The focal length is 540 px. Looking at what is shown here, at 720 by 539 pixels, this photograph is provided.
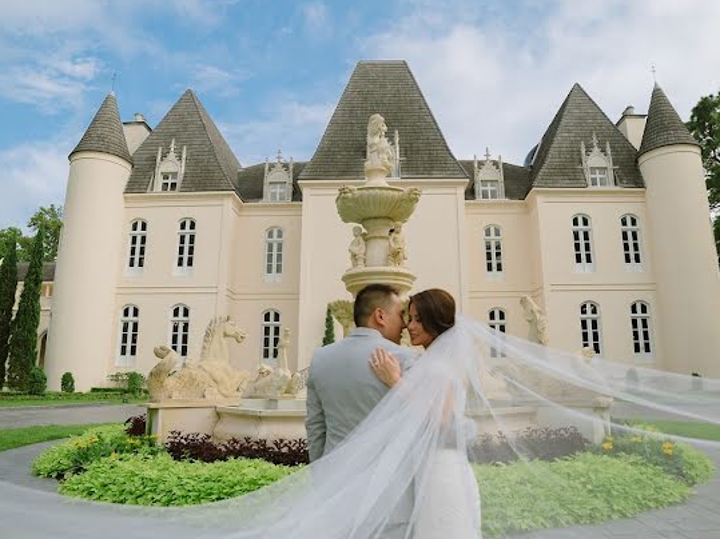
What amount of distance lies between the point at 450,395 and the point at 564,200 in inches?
1048

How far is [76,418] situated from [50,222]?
36.8 meters

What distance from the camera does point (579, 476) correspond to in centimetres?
346

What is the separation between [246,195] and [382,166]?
2111 cm

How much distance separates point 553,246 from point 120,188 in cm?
2208

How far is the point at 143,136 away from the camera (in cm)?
3429

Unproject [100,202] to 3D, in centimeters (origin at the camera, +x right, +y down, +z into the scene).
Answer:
(-1273, -333, 2701)

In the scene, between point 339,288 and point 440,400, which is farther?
point 339,288

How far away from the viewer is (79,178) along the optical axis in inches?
1063

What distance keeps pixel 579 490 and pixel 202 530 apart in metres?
2.30

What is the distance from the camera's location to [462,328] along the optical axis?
319 centimetres

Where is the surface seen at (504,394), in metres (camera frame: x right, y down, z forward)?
(0.93, 0.80, 3.43)

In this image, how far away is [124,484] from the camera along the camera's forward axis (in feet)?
22.4

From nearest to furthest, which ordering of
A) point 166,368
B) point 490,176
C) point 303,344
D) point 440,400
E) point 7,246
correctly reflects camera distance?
1. point 440,400
2. point 166,368
3. point 303,344
4. point 490,176
5. point 7,246

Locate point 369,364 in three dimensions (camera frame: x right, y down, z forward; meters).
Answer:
(0.05, 0.49, 2.75)

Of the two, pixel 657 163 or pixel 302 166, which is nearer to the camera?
pixel 657 163

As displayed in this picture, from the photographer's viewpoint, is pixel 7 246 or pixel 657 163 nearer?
pixel 657 163

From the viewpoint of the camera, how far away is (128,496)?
6604mm

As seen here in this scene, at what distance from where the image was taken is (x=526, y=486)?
318cm

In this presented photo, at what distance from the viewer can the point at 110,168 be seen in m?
27.4

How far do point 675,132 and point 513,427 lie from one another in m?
28.2

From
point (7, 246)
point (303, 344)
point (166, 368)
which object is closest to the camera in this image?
point (166, 368)

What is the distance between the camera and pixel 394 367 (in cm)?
267
